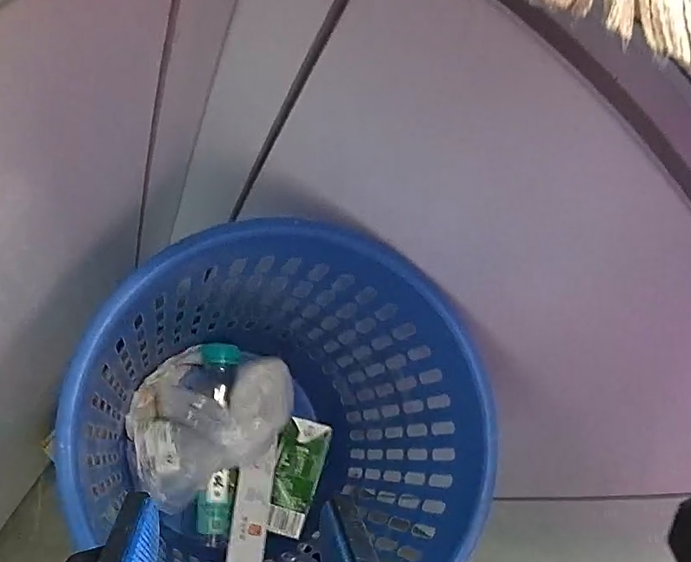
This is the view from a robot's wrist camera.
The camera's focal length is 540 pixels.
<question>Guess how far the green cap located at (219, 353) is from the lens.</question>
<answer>Approx. 43 centimeters.</answer>
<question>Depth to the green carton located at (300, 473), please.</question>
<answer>Approx. 40 centimeters.</answer>
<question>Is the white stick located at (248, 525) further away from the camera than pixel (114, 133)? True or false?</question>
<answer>True.</answer>
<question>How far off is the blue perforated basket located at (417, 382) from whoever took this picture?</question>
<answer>Approx. 34 centimeters.</answer>
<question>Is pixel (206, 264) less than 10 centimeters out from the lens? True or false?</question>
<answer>False.</answer>
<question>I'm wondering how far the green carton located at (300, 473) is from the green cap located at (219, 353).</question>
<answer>Approx. 12 centimeters.</answer>
